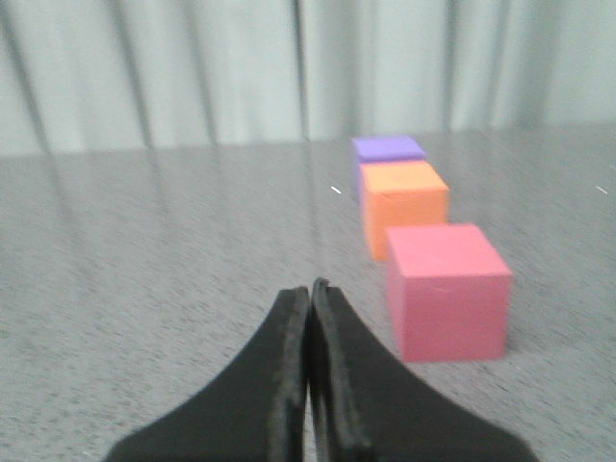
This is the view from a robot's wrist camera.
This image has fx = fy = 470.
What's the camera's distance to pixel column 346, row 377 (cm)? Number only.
7.5
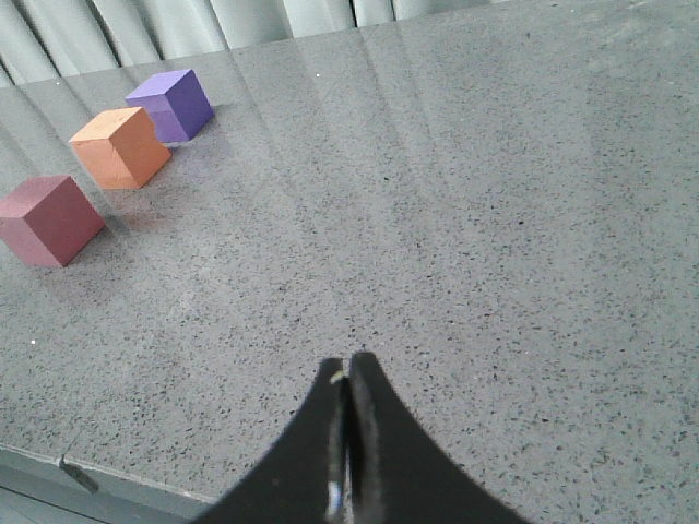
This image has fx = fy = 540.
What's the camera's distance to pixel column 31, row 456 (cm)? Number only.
32.8
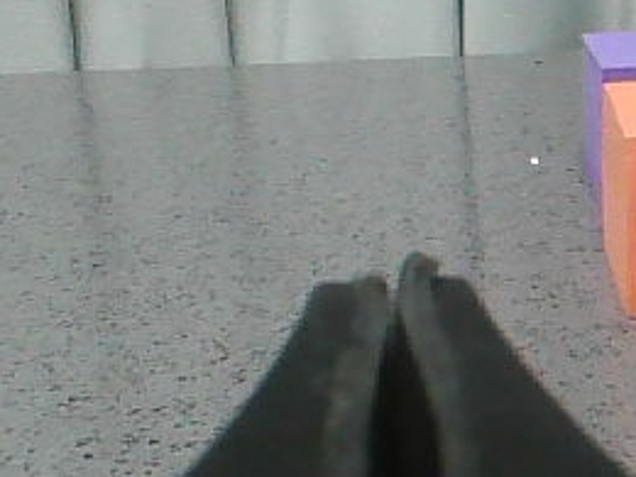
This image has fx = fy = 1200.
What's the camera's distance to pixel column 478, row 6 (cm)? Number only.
70.8
